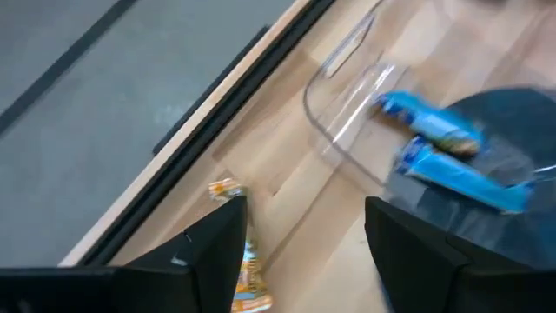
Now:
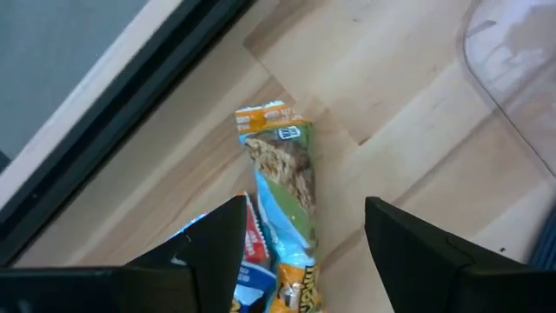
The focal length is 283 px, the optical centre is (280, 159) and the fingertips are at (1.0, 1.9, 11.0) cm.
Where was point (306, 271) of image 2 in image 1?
[249, 261]
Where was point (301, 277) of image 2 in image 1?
[248, 265]
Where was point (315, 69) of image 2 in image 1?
[246, 162]
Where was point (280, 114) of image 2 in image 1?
[230, 184]
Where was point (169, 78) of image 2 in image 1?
[177, 174]
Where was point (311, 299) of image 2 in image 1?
[256, 281]
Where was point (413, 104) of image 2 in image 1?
[295, 172]
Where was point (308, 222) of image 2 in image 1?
[249, 234]
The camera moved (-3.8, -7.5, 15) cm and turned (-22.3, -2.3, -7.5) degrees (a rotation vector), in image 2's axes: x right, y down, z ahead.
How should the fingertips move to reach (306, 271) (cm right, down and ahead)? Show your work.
Same point in image 1: (249, 261)
Lens distortion: small
Corrected for the turn = (249, 261) rotated by (22.3, 2.3, 7.5) degrees = (257, 143)
Disparity in y = 143 - 271 = -128 px
Pixels from centre = 143 - 159 = -16 px
Depth = (focal length · move down - pixels from centre · move ahead) / disparity = (283 · (-7.5) - (-16) · 15) / (-128) = (-2122.5 - (-240)) / (-128) = -1882.5 / (-128) = 14.7 cm
Right of the camera = (x - centre x) · depth / focal length = (306 - 280) · 14.7 / 283 = 1.4 cm
Down from the camera = (y - centre y) · depth / focal length = (271 - 159) · 14.7 / 283 = 5.8 cm
From the fingertips = (right, down, depth) - fingertips = (1.4, 5.8, 14.7) - (1.0, 1.9, 11.0) = (0.4, 3.9, 3.7) cm
Between the fingers? no
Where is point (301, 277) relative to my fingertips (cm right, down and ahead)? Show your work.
Same point in image 1: (248, 265)
Lens distortion: small
Corrected for the turn = (248, 265) rotated by (22.3, 2.3, 7.5) degrees = (255, 146)
Disparity in y = 146 - 277 = -131 px
Pixels from centre = 146 - 159 = -13 px
Depth = (focal length · move down - pixels from centre · move ahead) / disparity = (283 · (-7.5) - (-13) · 15) / (-131) = (-2122.5 - (-195)) / (-131) = -1927.5 / (-131) = 14.7 cm
Right of the camera = (x - centre x) · depth / focal length = (301 - 280) · 14.7 / 283 = 1.1 cm
Down from the camera = (y - centre y) · depth / focal length = (277 - 159) · 14.7 / 283 = 6.1 cm
From the fingertips = (right, down, depth) - fingertips = (1.1, 6.1, 14.7) - (1.0, 1.9, 11.0) = (0.1, 4.2, 3.7) cm
Between the fingers? no
